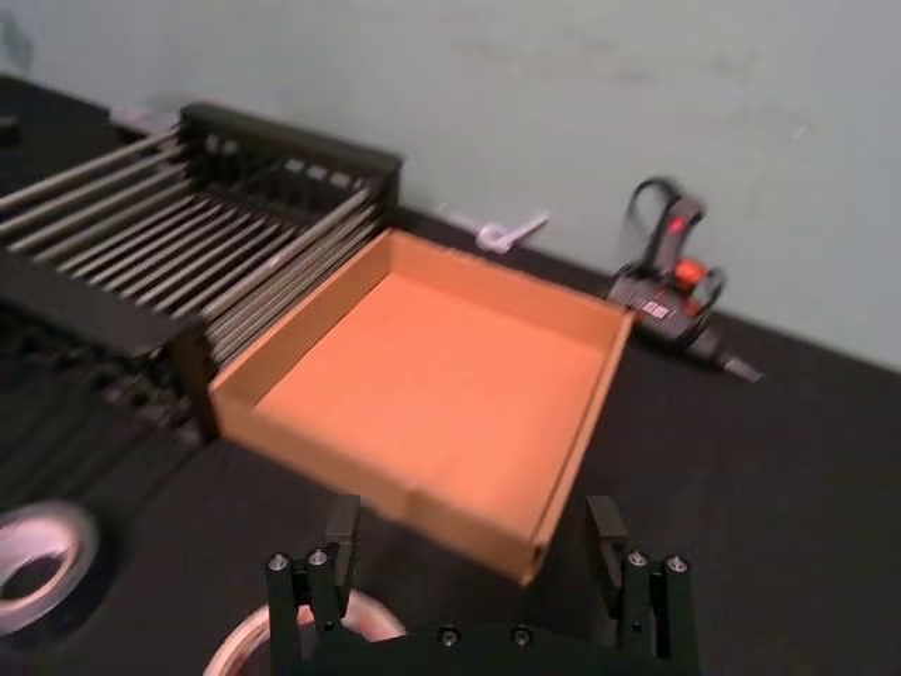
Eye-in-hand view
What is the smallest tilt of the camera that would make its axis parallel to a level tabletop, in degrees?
approx. 42°
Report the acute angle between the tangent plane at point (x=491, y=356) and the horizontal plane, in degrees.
approx. 1°
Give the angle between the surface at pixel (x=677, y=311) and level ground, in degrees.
approx. 35°
